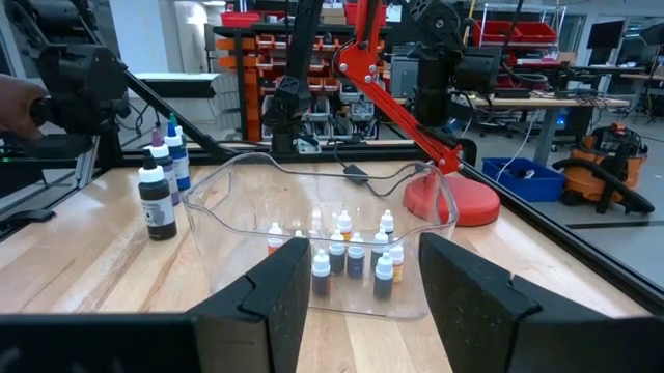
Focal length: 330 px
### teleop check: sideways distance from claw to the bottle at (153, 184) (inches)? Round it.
9 in left

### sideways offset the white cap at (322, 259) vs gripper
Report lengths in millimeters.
21 mm left

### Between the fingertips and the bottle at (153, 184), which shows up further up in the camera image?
the bottle at (153, 184)

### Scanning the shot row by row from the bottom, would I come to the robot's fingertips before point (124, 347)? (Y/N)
N

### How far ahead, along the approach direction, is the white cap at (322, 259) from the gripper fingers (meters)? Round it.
about 0.16 m

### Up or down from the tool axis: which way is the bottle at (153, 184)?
down

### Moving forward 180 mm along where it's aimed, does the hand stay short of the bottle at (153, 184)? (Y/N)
Y

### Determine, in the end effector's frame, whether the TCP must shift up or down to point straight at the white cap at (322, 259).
down

